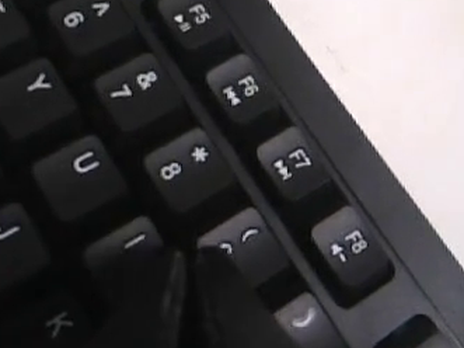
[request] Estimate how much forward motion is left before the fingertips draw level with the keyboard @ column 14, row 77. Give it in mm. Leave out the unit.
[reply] 33
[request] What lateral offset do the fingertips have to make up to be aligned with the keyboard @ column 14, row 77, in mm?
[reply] left: 33
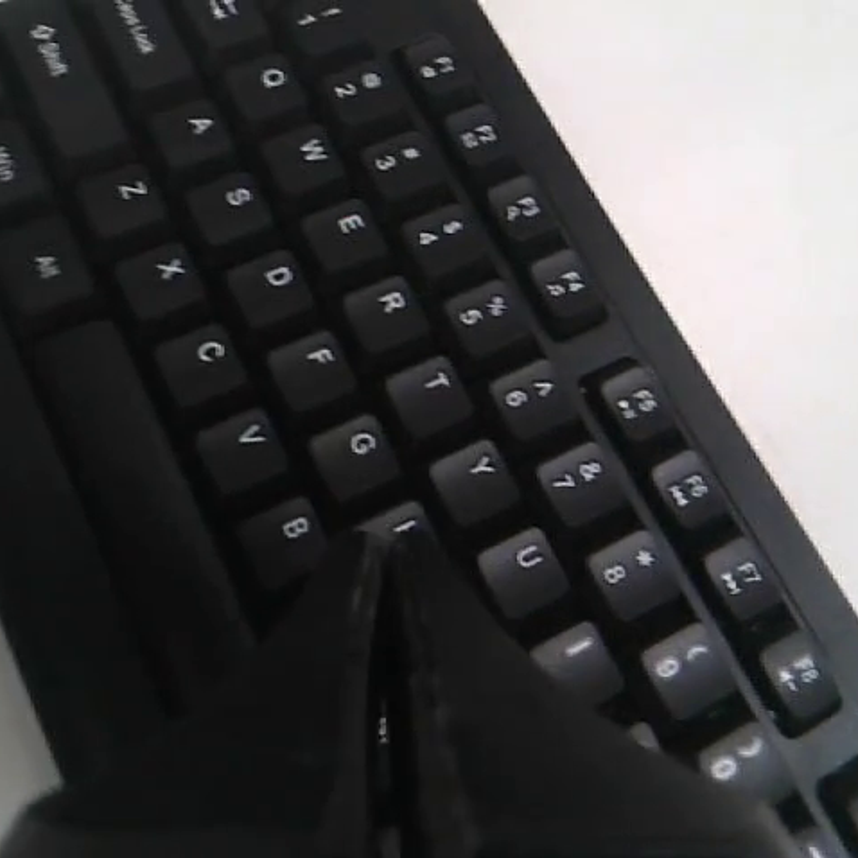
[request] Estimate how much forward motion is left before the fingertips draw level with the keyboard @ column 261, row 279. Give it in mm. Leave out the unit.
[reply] 76
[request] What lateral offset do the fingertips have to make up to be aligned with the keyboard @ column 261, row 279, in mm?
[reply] left: 23
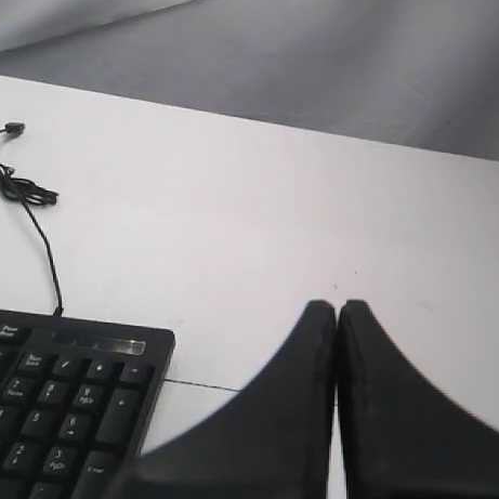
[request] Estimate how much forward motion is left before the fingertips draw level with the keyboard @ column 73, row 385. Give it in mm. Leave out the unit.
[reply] 154
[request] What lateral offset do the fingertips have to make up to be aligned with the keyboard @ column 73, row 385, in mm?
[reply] left: 145
